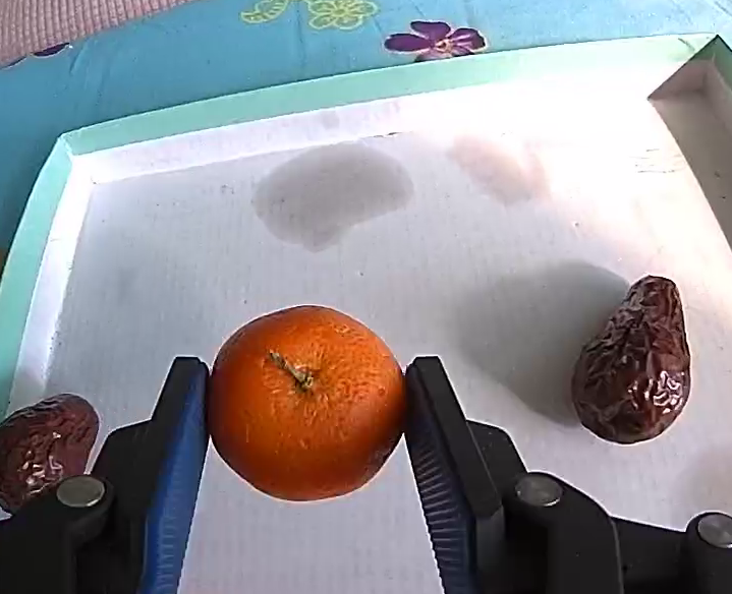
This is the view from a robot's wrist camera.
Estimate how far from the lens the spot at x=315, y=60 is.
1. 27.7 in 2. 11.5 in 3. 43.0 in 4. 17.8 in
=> 2
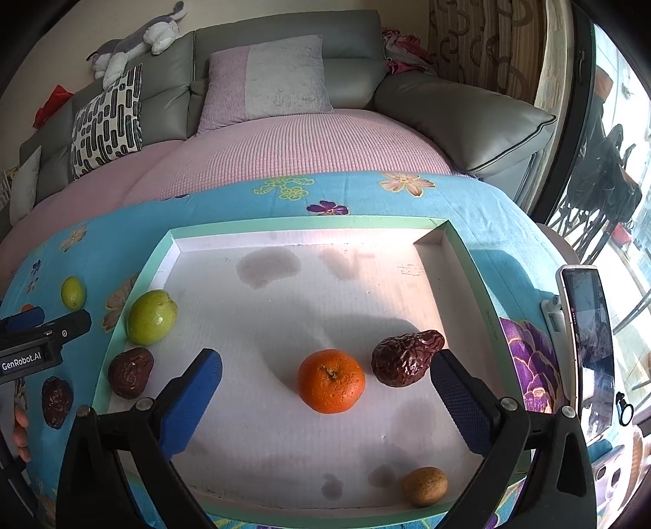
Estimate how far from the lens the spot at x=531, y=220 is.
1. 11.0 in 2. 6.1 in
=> 1
